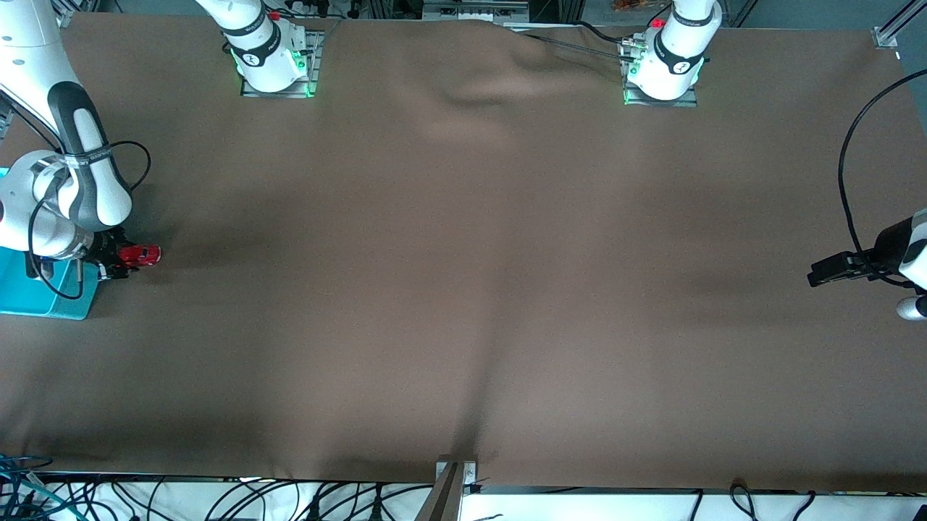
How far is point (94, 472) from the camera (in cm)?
97.2
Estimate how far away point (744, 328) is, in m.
1.05
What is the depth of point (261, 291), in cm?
108.5
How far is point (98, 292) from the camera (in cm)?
107.9
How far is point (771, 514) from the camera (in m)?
0.95
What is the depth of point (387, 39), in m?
1.31
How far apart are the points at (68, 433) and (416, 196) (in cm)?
89.7
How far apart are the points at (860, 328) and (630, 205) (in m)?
0.57
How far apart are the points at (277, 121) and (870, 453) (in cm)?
155.0
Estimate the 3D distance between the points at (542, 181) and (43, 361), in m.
1.20
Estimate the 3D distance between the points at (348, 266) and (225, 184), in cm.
38.6
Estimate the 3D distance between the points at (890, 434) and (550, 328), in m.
0.73
